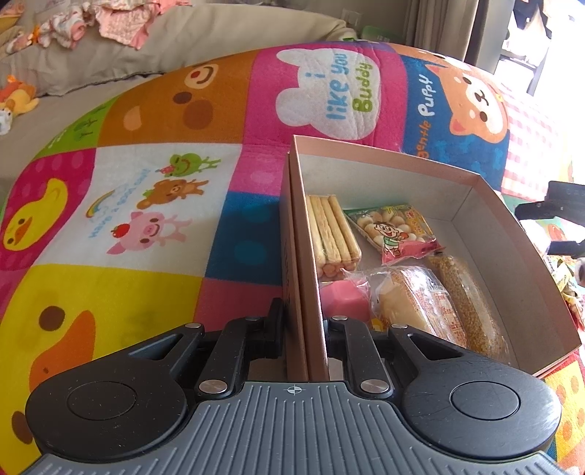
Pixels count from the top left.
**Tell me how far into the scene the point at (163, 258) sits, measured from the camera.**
18.2 cm, roughly.

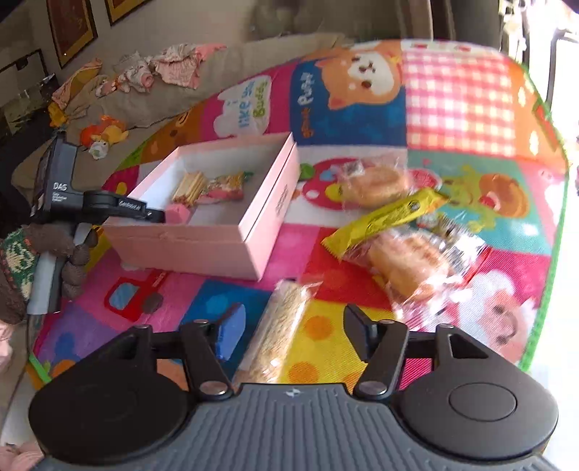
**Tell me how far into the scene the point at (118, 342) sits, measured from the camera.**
7.0 cm, roughly.

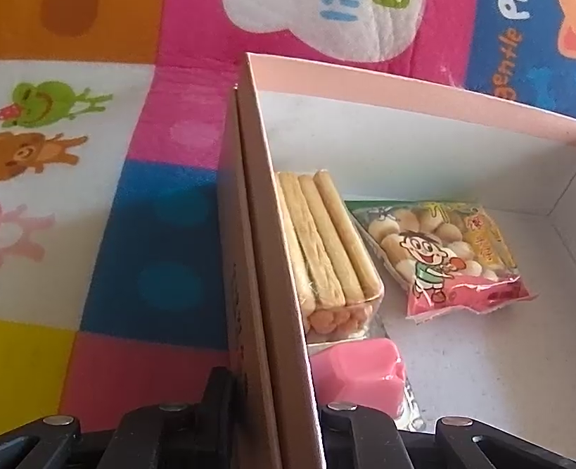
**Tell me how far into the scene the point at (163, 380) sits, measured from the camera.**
16.0 cm, roughly.

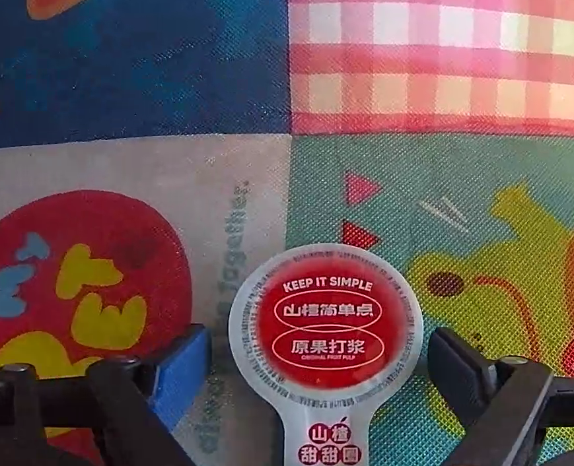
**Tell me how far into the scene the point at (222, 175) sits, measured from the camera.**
21.0 cm, roughly.

